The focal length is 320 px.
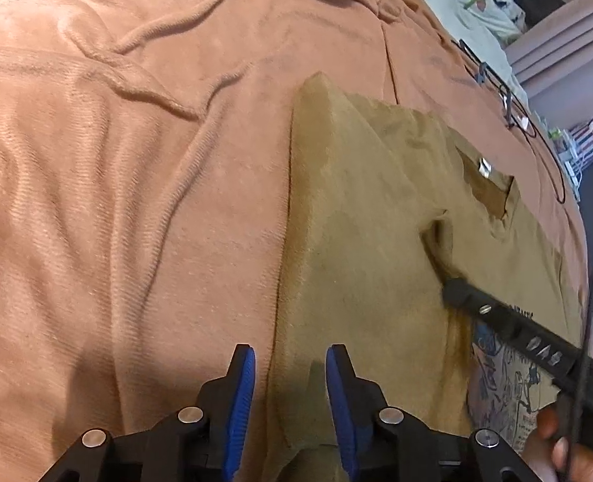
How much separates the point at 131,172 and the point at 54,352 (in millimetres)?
85

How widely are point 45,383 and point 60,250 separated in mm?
53

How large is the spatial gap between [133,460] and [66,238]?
0.305ft

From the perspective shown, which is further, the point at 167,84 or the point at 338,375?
the point at 167,84

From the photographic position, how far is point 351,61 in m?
0.261

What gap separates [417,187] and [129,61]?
22.5 cm

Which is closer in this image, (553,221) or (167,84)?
(167,84)

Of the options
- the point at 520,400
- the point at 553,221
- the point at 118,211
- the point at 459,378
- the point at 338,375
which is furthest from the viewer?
the point at 553,221

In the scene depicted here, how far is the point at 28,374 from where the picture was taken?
0.082m

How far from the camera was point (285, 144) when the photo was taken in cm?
19.0

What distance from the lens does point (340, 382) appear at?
9.6 cm

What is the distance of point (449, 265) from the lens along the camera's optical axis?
0.222 metres

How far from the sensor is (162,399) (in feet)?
0.345

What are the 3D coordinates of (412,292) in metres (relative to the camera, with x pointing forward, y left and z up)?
(0.194, -0.073, -0.031)

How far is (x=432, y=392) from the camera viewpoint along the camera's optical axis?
174mm

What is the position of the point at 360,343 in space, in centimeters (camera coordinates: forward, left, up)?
(15.9, -3.3, -5.2)

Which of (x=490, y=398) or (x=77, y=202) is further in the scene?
(x=490, y=398)

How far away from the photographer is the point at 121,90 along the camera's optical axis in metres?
0.144

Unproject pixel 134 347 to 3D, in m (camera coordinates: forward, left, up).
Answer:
(0.107, 0.061, -0.039)

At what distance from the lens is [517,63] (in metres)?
1.087

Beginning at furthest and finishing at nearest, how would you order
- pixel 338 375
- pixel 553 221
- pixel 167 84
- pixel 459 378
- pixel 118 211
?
1. pixel 553 221
2. pixel 459 378
3. pixel 167 84
4. pixel 118 211
5. pixel 338 375

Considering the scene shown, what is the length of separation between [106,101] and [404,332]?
211 millimetres

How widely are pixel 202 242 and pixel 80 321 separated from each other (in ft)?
0.210
